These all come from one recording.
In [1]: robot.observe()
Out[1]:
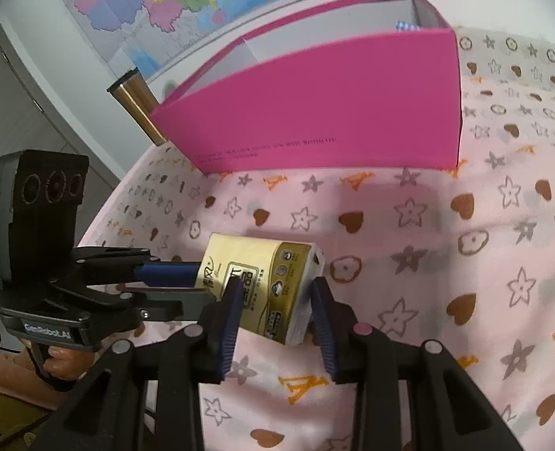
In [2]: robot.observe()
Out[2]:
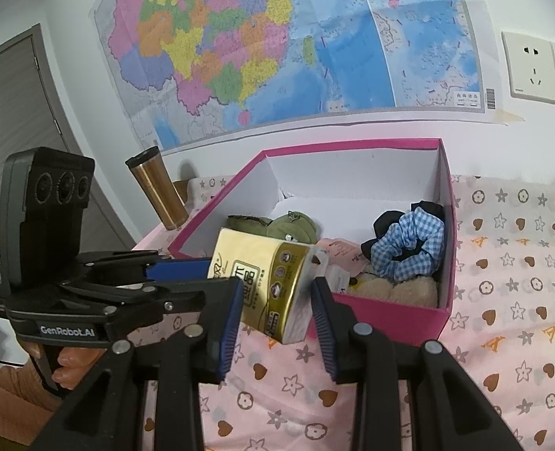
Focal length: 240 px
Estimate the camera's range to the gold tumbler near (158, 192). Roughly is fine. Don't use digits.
Fifty centimetres

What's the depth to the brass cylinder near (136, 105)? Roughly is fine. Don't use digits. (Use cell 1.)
Forty-two centimetres

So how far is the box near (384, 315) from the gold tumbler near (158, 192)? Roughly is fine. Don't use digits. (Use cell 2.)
Fifty-one centimetres

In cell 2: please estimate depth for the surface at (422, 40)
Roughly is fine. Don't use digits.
Twenty centimetres

